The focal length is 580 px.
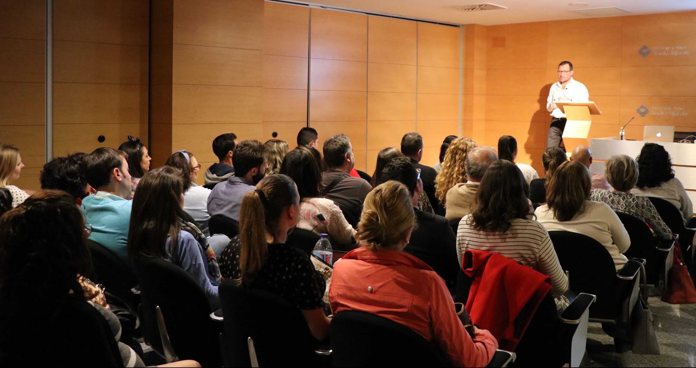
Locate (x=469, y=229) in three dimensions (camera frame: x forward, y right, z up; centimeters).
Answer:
(265, 56, -21)

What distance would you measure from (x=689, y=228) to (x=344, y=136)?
2.71 metres

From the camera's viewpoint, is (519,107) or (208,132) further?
(519,107)

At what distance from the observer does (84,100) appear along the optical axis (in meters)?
6.43

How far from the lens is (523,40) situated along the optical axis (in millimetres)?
10641

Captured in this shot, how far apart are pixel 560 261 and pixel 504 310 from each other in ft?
3.07

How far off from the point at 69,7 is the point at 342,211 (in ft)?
14.8

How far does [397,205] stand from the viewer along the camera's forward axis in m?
2.02

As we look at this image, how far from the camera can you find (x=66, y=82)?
6277mm

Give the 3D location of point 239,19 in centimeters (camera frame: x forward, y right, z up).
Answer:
(708, -133, 201)

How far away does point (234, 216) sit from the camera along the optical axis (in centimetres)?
364

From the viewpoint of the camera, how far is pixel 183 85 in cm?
669

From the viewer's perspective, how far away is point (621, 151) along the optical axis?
7.99 metres

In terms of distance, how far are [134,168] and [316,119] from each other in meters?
4.55

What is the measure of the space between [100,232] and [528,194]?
2281 millimetres

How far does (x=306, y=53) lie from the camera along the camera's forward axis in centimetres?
857

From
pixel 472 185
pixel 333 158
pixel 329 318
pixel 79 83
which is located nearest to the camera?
pixel 329 318

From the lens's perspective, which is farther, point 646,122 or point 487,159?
point 646,122

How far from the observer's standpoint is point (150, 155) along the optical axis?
704 cm

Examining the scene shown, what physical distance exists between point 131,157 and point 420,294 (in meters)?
3.33

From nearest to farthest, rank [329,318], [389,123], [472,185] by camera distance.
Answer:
1. [329,318]
2. [472,185]
3. [389,123]

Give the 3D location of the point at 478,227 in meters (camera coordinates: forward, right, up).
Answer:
(2.61, 0.59, -0.20)

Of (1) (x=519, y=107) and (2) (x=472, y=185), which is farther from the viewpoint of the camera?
(1) (x=519, y=107)
